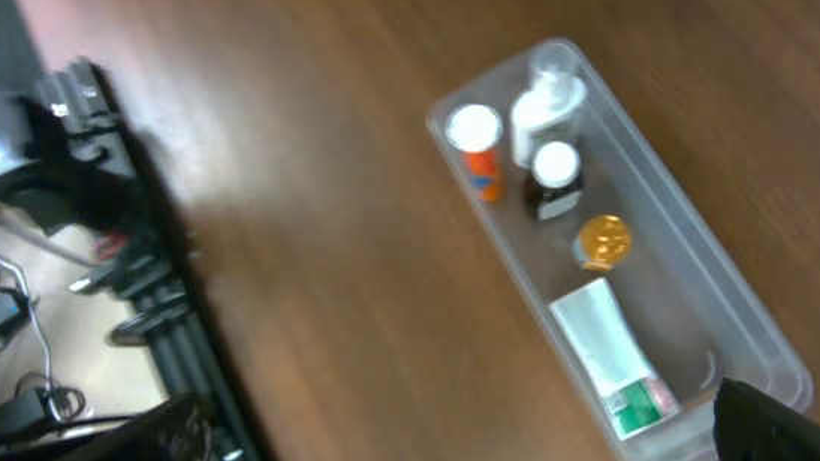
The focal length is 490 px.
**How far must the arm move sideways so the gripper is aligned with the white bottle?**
Right by 7.7cm.

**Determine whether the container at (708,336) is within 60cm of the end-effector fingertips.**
Yes.

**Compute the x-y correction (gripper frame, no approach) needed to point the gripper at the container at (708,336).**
Right by 22.8cm, then down by 17.9cm.

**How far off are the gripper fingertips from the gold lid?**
33.5cm.

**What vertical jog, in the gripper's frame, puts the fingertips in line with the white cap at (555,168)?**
Down by 2.8cm.

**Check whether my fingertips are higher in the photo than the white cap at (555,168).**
No.

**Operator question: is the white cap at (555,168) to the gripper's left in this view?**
No.

